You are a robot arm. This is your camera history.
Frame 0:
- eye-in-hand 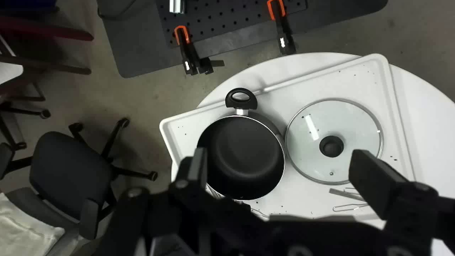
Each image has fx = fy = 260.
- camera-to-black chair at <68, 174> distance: 153.5 cm
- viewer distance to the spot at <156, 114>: 185.5 cm
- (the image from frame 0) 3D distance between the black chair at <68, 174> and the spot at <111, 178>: 25.8 cm
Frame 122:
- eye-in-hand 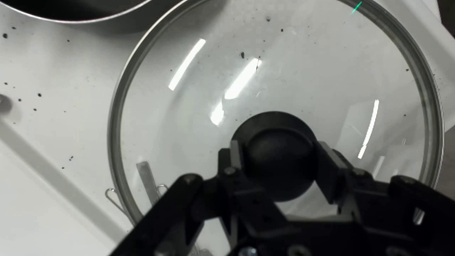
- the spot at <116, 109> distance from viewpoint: 20.2 cm
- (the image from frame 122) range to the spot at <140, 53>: 19.7 cm
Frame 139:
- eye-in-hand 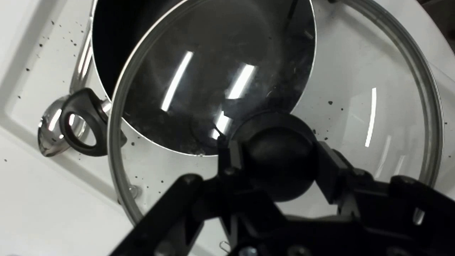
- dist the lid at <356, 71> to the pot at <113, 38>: 32.9 cm
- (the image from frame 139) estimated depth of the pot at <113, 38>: 32.6 cm
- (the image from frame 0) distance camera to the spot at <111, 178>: 152.3 cm
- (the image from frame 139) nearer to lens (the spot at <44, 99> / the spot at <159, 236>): the spot at <159, 236>
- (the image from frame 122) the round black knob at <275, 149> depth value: 14.8 cm
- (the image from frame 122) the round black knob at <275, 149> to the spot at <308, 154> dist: 1.9 cm
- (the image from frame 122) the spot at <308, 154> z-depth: 14.9 cm
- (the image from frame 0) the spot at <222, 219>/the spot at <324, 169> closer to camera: the spot at <222, 219>
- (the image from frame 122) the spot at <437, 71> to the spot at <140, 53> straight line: 30.4 cm
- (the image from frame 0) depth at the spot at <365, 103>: 66.6 cm
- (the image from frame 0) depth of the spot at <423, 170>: 67.7 cm
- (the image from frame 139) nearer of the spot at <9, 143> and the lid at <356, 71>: the lid at <356, 71>
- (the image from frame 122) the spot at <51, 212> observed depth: 36.1 cm
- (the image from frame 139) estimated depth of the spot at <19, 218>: 47.2 cm
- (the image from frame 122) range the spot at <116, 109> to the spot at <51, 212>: 25.9 cm
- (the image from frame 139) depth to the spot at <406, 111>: 37.5 cm
